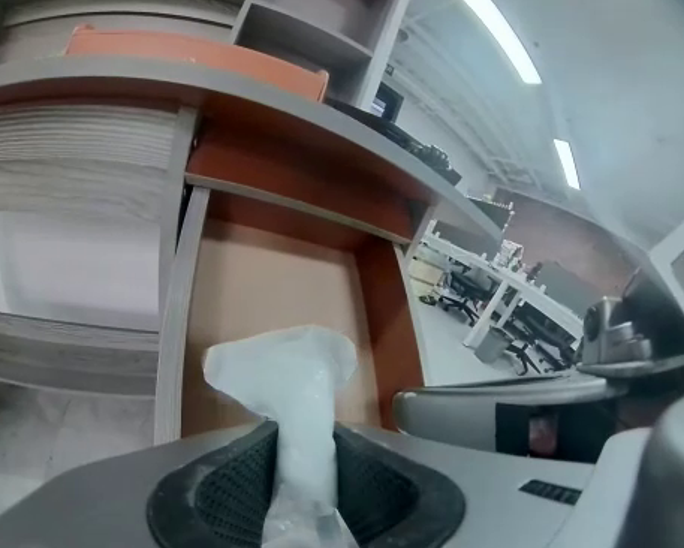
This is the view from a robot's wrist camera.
**camera distance: the spot at (283,144) less than the spot at (443,238)?**
Yes.

**how far away is the spot at (141,128) from the camera in this shot**
Around 0.090 m.

**the depth at the spot at (374,439)?**
I'd say 0.077 m.

**Estimate the camera's range to the spot at (401,448).**
Its depth is about 0.067 m.

